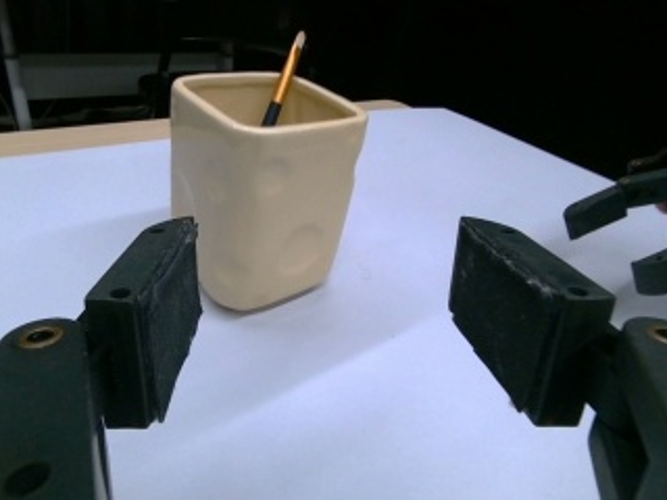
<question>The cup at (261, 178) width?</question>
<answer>9.8 cm wide.</answer>
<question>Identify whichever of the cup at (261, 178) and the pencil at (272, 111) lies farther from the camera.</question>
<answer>The pencil is more distant.</answer>
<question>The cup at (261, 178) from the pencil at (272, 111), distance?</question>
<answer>Approximately 7.5 cm.</answer>
